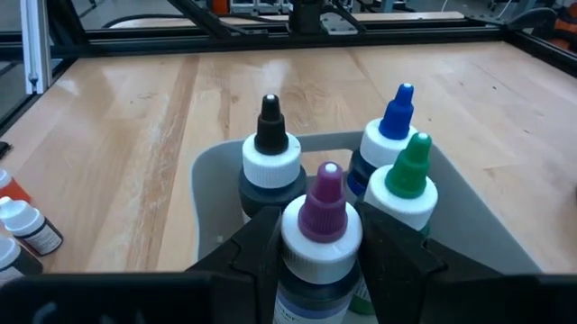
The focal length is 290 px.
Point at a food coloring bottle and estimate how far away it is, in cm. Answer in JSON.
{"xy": [321, 229], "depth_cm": 8.6}
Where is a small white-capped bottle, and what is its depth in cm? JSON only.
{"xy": [32, 229], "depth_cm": 18.3}
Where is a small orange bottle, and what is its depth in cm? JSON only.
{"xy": [11, 189], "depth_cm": 21.7}
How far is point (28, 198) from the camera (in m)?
0.232
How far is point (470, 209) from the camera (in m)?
0.142
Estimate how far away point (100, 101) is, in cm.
34.8
